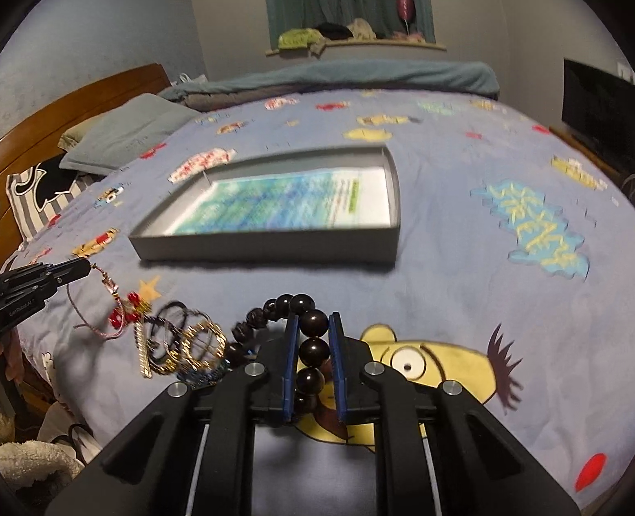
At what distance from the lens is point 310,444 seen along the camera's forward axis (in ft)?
0.399

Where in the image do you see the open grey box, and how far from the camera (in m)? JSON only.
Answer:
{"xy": [266, 248], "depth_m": 0.201}

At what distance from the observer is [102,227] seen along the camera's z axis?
38.1 centimetres

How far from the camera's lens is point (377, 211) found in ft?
0.807

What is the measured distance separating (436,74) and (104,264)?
1332 mm

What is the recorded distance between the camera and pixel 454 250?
0.636 ft

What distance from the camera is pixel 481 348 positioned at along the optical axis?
0.132 m

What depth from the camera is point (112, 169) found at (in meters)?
0.641

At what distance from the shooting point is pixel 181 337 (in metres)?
0.179

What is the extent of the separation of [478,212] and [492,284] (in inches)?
3.91

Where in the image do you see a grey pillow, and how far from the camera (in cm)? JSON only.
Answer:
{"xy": [123, 132], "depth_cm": 73.3}

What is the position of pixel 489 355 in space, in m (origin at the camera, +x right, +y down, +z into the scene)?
(0.113, 0.063, 0.127)

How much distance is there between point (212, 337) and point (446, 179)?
315 mm

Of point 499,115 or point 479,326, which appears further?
point 499,115

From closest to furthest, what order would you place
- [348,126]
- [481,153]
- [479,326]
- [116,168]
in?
[479,326] < [481,153] < [348,126] < [116,168]

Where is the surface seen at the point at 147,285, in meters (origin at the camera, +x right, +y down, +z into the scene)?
(-0.188, 0.030, 0.231)

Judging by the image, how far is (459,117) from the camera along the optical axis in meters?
0.519

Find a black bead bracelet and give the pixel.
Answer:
[314, 324]

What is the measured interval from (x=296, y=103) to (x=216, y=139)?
0.388 metres

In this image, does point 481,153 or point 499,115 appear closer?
point 481,153
